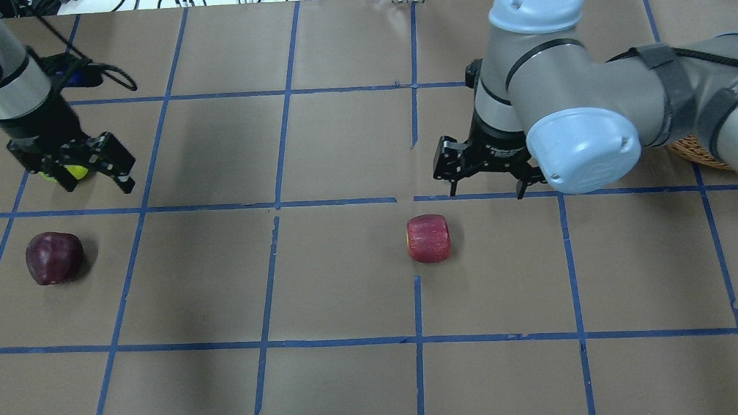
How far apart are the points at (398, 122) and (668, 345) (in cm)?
57.5
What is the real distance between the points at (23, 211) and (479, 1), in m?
0.954
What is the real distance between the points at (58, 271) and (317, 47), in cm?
60.7
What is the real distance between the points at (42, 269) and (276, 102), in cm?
47.5
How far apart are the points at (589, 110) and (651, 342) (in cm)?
52.5
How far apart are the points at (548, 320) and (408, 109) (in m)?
0.450
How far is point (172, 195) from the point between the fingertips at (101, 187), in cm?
17.3
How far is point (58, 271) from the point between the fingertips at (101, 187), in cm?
18.5
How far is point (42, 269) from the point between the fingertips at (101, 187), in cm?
19.1
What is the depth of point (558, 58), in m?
0.414
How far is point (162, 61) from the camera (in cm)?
104.2
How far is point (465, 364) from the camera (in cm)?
76.7
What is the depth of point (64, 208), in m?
0.909
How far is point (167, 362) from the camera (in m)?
0.794
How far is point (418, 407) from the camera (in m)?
0.742
